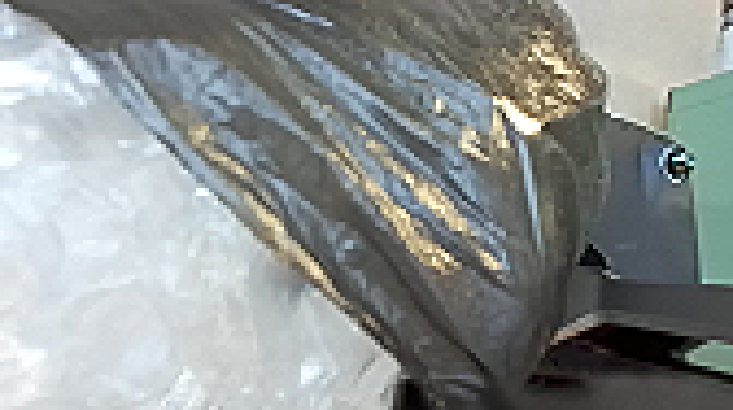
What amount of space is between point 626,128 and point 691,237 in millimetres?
193

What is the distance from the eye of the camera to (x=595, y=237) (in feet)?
1.76

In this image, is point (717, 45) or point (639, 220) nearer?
point (639, 220)

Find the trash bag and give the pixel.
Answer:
[359, 163]

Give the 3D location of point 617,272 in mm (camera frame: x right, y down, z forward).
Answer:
(344, 93, 543)

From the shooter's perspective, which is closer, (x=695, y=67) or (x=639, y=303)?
(x=639, y=303)

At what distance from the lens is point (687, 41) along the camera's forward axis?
1.05m

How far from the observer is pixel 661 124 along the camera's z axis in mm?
1004

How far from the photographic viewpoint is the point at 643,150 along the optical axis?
596mm

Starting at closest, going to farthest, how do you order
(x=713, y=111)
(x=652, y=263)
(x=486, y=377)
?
(x=486, y=377) → (x=652, y=263) → (x=713, y=111)

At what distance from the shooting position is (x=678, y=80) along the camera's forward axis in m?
1.03

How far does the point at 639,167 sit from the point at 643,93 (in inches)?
21.78

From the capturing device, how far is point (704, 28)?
1074 millimetres

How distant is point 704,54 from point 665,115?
0.23 metres

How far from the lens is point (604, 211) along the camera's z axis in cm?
55.1

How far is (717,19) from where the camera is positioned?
1.09m

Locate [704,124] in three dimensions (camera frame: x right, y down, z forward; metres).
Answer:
(0.788, -0.189, 0.921)

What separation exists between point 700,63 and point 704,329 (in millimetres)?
1179
